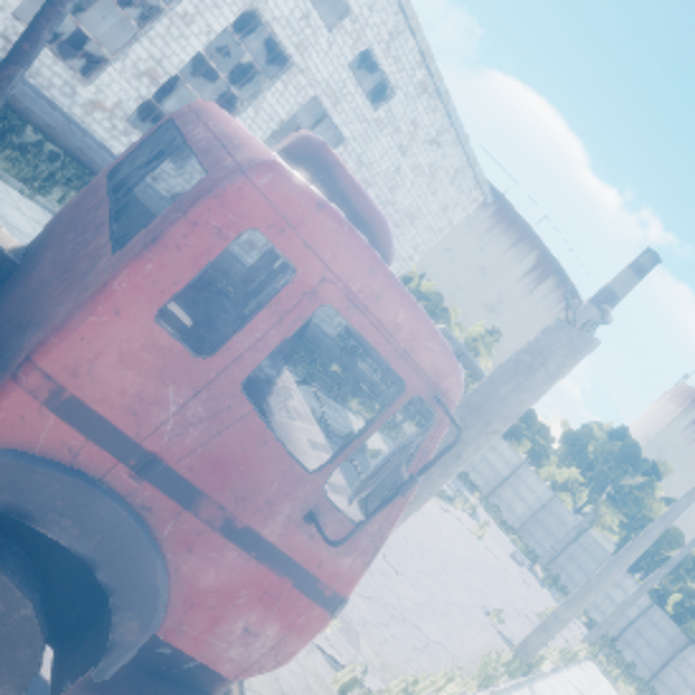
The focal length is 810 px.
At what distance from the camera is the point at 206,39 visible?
24386 mm

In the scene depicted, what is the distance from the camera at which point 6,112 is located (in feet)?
64.1

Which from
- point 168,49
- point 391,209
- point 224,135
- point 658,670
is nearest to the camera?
point 224,135

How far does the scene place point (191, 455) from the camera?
13.8 feet

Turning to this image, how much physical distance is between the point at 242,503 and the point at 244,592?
1.90 feet

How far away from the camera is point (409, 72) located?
99.4 feet

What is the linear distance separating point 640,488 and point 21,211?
43023 mm

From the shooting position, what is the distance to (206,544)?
14.5 ft

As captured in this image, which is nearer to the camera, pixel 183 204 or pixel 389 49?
pixel 183 204

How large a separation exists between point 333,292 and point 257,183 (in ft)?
2.13

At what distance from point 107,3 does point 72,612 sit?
39.6m

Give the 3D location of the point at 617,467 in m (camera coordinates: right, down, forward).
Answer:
(17.04, 7.55, 49.06)

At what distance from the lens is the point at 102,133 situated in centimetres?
2466

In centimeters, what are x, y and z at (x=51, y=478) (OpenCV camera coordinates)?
(-136, 62, 399)

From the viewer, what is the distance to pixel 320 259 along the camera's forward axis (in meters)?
4.03

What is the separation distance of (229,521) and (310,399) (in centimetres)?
2161

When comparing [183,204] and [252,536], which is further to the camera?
[252,536]

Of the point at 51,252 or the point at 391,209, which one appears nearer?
the point at 51,252

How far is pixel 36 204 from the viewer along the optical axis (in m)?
16.8

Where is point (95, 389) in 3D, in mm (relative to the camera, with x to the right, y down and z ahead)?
(-1151, 198, 3944)

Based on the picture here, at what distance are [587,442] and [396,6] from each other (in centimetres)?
3306

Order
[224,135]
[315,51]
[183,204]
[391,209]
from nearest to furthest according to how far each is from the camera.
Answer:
[183,204] < [224,135] < [315,51] < [391,209]

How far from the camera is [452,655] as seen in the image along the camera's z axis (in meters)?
15.8
